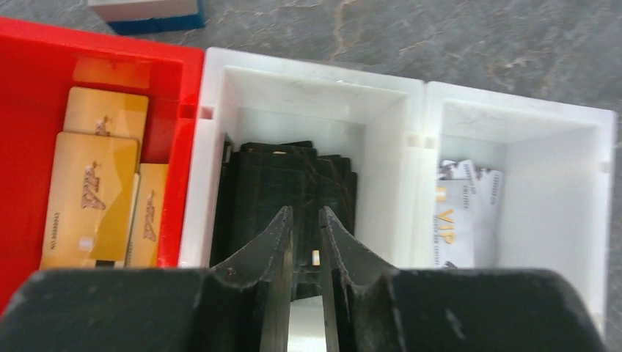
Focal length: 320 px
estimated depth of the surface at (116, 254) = 21.8 centimeters
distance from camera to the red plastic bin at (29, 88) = 18.2 centimeters
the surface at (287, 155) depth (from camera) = 23.5 centimeters
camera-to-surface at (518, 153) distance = 24.6 centimeters
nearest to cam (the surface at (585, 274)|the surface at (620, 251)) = the surface at (585, 274)
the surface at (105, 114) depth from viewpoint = 22.1 centimeters
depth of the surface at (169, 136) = 22.9 centimeters
